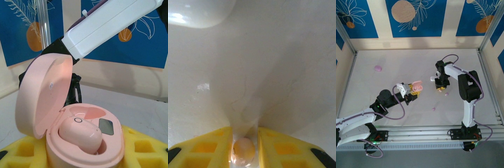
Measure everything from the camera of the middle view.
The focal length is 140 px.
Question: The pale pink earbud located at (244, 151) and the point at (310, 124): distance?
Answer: 4.5 cm

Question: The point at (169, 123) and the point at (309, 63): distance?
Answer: 9.7 cm

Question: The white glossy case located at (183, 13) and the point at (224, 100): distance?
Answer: 4.8 cm

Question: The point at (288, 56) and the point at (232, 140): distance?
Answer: 6.3 cm

